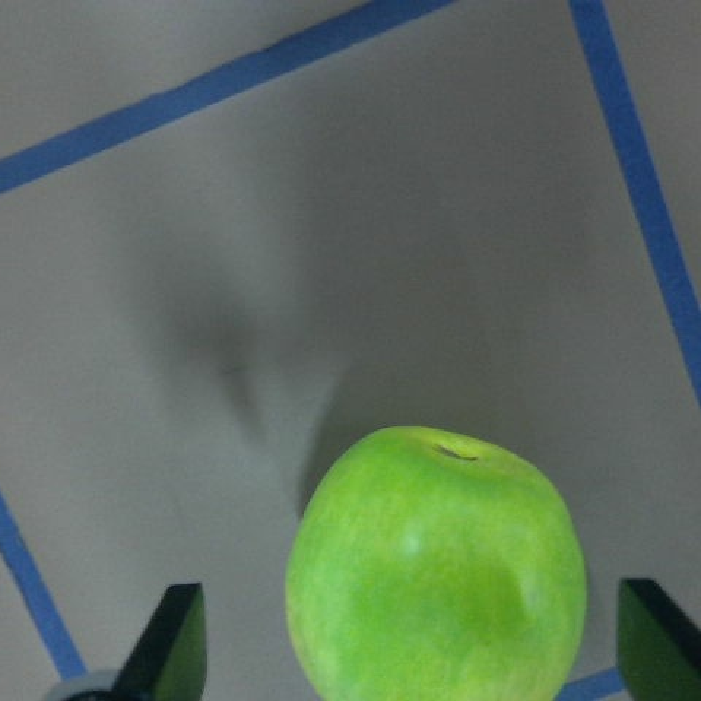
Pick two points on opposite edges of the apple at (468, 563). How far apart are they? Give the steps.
Actual size ≈ 7.6 cm
Edges: (288, 563), (583, 563)
Apparent size = 583 - 288 = 295 px
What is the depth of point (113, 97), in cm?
20.7
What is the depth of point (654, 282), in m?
0.215
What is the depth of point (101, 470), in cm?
22.6
